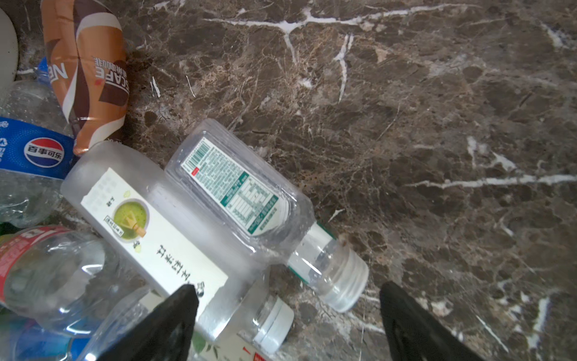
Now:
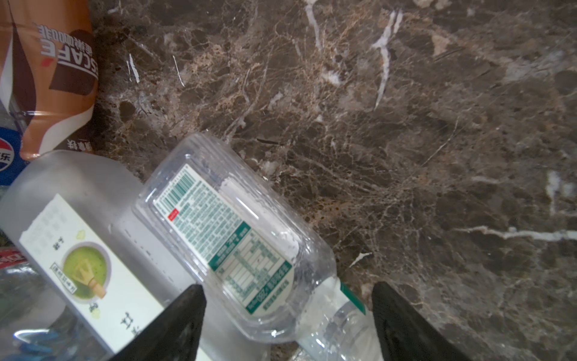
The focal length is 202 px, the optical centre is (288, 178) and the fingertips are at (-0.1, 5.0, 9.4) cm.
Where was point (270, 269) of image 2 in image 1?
[264, 201]
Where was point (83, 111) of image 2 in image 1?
[119, 118]
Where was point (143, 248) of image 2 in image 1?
[171, 203]
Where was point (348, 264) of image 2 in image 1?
[327, 219]
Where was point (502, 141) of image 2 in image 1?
[432, 118]
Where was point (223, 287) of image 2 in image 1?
[231, 217]
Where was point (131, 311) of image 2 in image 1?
[164, 244]
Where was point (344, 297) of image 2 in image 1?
[322, 231]
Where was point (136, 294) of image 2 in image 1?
[168, 232]
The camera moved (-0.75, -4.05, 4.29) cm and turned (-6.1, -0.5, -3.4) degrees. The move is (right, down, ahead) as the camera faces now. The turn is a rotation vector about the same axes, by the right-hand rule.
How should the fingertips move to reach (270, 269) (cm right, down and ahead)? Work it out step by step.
Match in image 1: (264, 201)
Lens distortion: small
Corrected for the turn = (264, 201) rotated by (6.1, 0.5, 3.4) degrees = (265, 178)
Disparity in y = 178 − 269 = -91 px
Pixels from centre = 178 − 178 = 0 px
Depth = (focal length × move down − pixels from centre × move ahead) / disparity = (202 × (-4.05) − 0 × 4.29) / (-91) = (-818.1 − 0) / (-91) = -818.1 / (-91) = 9.0 cm
Right of the camera ≈ -0.8 cm
Down from the camera ≈ 3.8 cm
From the fingertips = (right, down, depth) − fingertips = (-0.8, 3.8, 9.0) − (-0.1, 5.0, 9.4) = (-0.7, -1.2, -0.4) cm
Between the fingers? maybe
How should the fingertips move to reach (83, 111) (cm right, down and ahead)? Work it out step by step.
Match in image 1: (119, 118)
Lens distortion: small
Corrected for the turn = (119, 118) rotated by (6.1, 0.5, 3.4) degrees = (120, 84)
Disparity in x = 120 − 83 = 37 px
Pixels from centre = 120 − 288 = -168 px
Depth = (focal length × move right − pixels from centre × move ahead) / disparity = (202 × (-0.75) − (-168) × 4.29) / 37 = (-151.5 − (-720.72)) / 37 = 569.22 / 37 = 15.4 cm
Right of the camera ≈ -15.7 cm
Down from the camera ≈ -4.8 cm
From the fingertips = (right, down, depth) − fingertips = (-15.7, -4.8, 15.4) − (-0.1, 5.0, 9.4) = (-15.6, -9.8, 6.0) cm
Between the fingers? no
